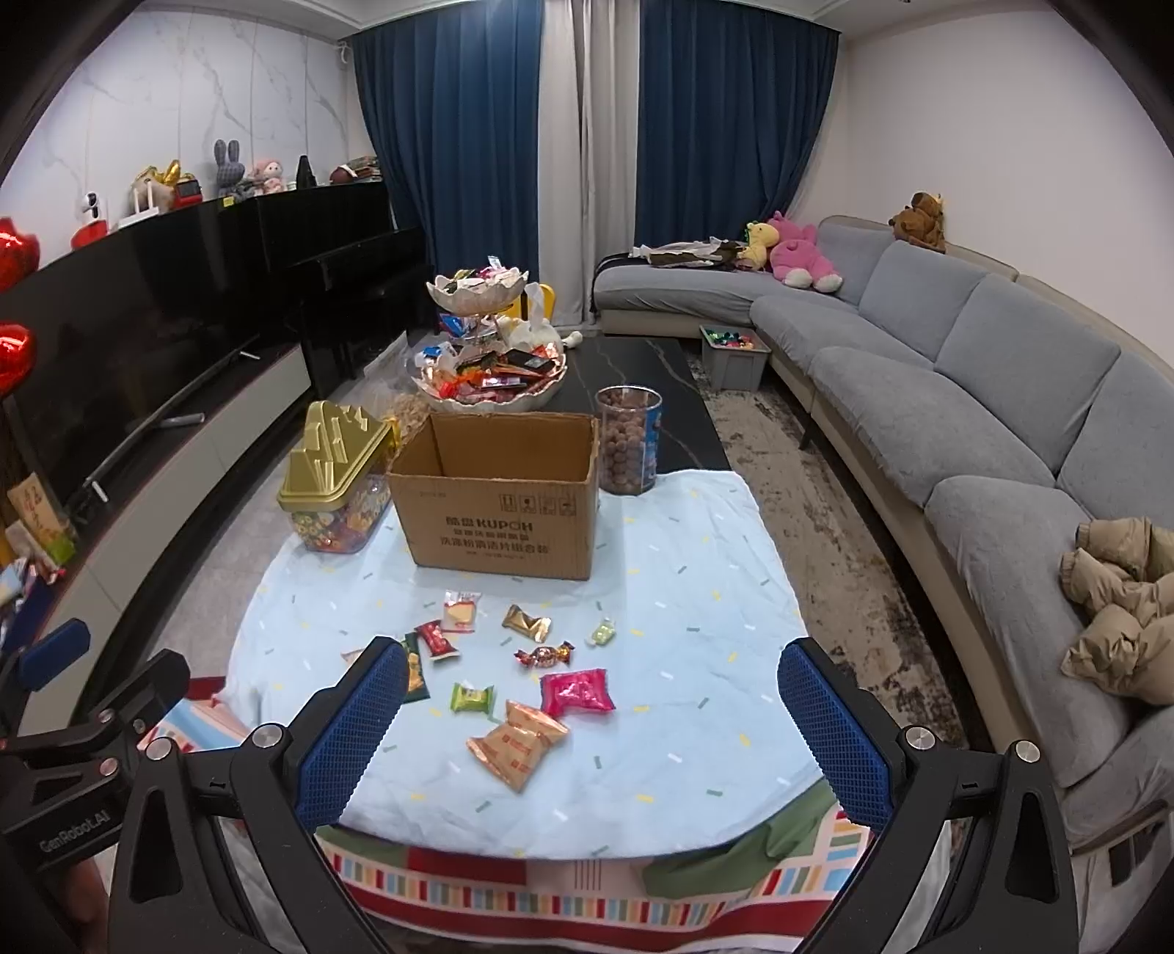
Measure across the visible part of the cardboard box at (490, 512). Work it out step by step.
Real size ≈ 20.7 cm
Endpoints: (486, 573), (498, 416)
Size in pixels = √((498 - 486)² + (573 - 416)²) = 157 px
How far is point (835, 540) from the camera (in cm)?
117.6
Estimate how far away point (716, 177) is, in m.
2.191
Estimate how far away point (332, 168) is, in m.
1.899
